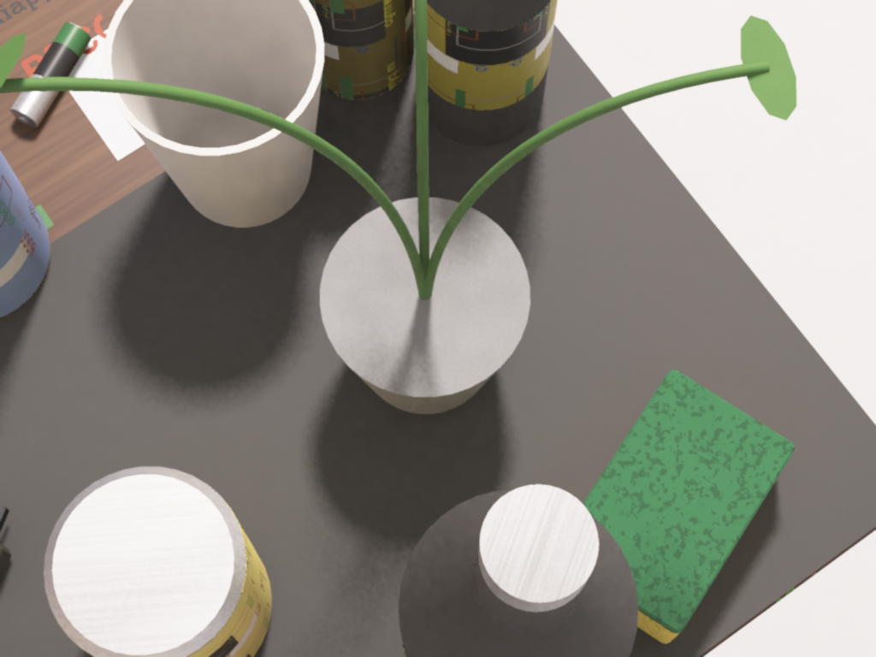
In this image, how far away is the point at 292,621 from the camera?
72.4 cm

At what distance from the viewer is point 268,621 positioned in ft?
2.35

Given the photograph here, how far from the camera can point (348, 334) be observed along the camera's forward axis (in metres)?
0.68

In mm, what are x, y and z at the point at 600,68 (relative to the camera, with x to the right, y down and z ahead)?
(149, -238, 1567)

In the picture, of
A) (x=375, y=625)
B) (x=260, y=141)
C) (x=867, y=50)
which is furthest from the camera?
(x=867, y=50)

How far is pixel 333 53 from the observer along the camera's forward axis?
0.75 metres

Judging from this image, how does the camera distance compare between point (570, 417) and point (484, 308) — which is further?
point (570, 417)

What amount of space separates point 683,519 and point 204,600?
7.95 inches

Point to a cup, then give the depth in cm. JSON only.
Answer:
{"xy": [233, 66], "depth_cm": 75.9}

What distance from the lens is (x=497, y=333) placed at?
0.68 metres

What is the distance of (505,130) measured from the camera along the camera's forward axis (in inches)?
30.55

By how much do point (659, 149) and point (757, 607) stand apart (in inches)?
34.12

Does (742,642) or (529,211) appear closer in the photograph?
(529,211)

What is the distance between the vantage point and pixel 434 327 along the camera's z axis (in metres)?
0.68

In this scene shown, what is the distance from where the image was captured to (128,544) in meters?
0.62

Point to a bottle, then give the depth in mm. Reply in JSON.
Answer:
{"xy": [517, 582], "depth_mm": 427}

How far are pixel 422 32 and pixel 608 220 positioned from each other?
0.25m

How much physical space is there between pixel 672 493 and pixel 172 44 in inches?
11.14

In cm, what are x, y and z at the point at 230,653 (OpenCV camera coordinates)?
(-8.1, 12.7, 66.5)
